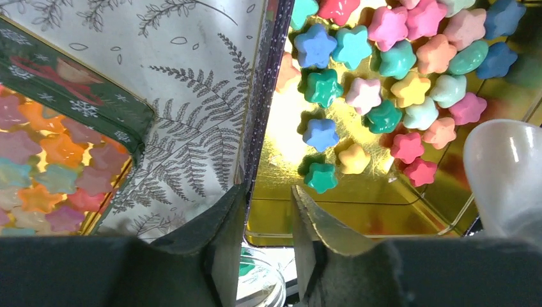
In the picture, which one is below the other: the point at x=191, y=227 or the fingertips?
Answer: the point at x=191, y=227
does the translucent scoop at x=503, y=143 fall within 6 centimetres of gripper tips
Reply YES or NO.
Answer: NO
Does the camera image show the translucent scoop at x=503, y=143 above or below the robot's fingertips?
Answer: above
